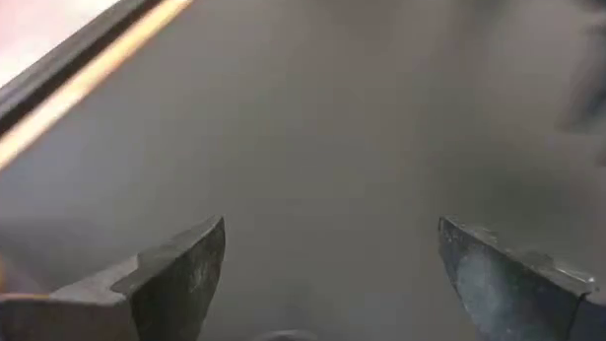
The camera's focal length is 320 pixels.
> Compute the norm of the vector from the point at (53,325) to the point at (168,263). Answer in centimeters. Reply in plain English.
Taking depth into account, the point at (53,325) and the point at (168,263) are 2.9 centimeters apart.
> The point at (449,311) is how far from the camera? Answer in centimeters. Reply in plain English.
The range from the camera to the point at (449,311) is 25.4 centimeters.
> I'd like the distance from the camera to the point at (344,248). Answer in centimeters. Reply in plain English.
The image puts the point at (344,248) at a depth of 27.0 centimeters.
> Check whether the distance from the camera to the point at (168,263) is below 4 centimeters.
no
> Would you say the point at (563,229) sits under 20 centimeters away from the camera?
no
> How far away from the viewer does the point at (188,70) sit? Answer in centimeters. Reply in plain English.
The point at (188,70) is at a depth of 34.1 centimeters.
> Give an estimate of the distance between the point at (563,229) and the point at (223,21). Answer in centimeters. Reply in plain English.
The distance of the point at (563,229) from the point at (223,21) is about 42.1 centimeters.
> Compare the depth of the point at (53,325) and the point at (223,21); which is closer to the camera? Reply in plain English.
Between the point at (53,325) and the point at (223,21), the one that comes first in depth is the point at (53,325).
